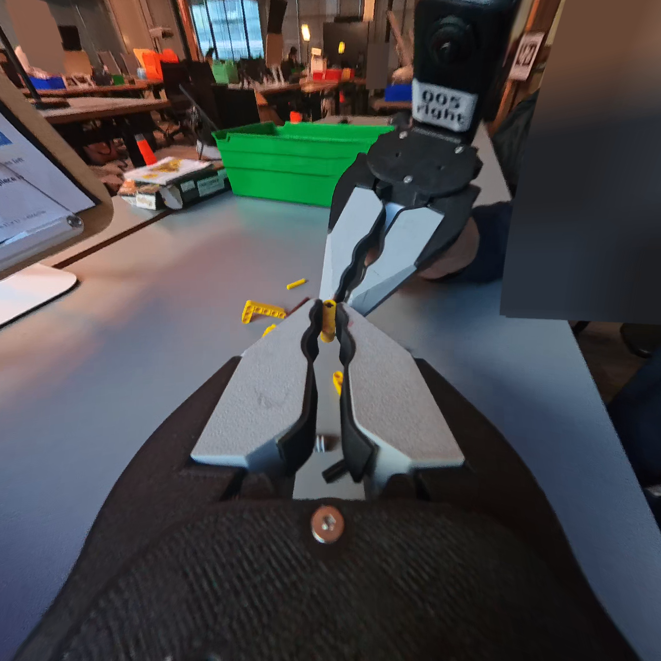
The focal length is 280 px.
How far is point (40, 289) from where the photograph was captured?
31.2 centimetres

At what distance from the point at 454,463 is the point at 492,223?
1.047ft

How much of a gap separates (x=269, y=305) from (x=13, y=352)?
8.96 inches

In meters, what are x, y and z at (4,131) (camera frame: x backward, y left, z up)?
(-0.257, 0.302, 0.184)

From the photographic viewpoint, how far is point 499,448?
0.219 feet

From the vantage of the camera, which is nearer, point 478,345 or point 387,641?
point 387,641

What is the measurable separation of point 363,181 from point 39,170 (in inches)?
12.69

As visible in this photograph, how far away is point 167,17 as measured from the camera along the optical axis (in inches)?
191.56

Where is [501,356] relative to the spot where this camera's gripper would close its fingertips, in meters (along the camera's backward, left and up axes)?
(-0.088, -0.149, -0.038)

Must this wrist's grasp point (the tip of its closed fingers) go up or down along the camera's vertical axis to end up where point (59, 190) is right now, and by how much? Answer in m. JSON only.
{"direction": "up", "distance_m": 0.126}

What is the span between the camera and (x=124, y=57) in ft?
13.95

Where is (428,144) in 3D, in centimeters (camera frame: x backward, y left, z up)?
(-19.0, -6.7, 12.7)

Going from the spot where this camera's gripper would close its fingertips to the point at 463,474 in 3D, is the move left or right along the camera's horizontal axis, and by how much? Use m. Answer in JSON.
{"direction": "right", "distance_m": 0.030}

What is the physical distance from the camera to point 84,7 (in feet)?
13.50

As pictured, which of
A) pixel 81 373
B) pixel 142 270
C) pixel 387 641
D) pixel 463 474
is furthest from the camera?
pixel 142 270

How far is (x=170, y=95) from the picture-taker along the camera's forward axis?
383.4 centimetres

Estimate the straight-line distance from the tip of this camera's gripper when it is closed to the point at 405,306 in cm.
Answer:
16.3

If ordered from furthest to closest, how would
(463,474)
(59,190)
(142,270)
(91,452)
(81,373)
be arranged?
1. (142,270)
2. (59,190)
3. (81,373)
4. (91,452)
5. (463,474)

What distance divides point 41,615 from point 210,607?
168mm

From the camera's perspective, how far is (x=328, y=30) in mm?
4982

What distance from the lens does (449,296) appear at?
307 millimetres

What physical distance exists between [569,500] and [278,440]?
0.19m

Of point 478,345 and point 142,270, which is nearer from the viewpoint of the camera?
point 478,345

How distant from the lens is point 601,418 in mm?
197

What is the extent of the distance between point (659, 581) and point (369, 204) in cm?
24.9

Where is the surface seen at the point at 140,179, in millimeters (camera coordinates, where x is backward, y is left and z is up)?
(-476, 326, 259)

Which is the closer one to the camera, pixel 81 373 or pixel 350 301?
pixel 350 301
